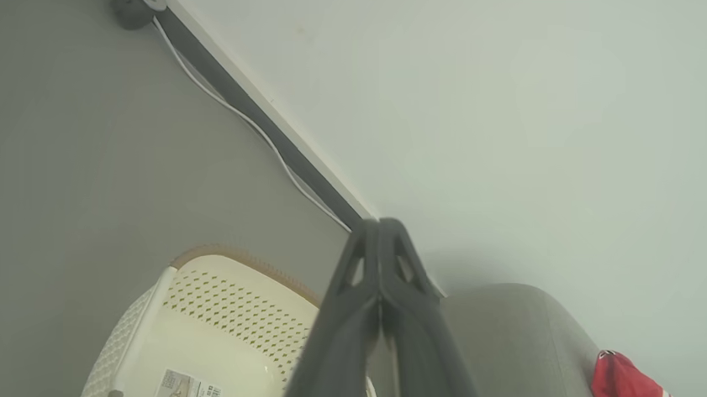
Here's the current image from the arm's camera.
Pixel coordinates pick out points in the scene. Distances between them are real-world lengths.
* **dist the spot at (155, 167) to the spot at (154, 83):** 164 mm.
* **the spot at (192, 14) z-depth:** 740 mm.
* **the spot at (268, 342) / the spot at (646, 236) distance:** 743 mm.
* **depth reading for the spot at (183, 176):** 663 mm.
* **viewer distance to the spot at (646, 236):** 772 mm.
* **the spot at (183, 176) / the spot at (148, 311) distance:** 345 mm.
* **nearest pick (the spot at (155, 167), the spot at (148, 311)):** The spot at (148, 311).
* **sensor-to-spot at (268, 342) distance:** 591 mm.
